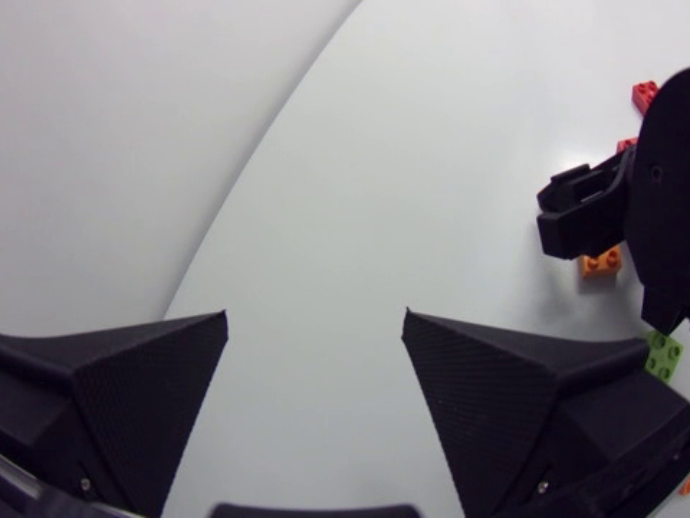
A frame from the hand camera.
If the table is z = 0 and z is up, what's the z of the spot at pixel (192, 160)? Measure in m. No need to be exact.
It's 0.08 meters up.
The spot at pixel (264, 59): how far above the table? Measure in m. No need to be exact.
It's 0.08 meters up.
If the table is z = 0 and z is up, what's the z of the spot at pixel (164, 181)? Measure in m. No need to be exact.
Its height is 0.10 meters.
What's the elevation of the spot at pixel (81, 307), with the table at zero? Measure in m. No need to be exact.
Its height is 0.14 meters.
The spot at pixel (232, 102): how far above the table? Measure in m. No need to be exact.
It's 0.08 meters up.
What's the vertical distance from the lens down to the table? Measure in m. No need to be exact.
The camera is at 0.26 meters.
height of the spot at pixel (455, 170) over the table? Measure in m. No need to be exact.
It's 0.00 meters up.
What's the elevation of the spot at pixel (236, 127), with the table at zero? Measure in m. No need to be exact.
It's 0.05 meters up.
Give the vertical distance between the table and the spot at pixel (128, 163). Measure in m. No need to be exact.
Its height is 0.17 meters.
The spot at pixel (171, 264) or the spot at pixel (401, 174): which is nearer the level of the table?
It's the spot at pixel (401, 174).
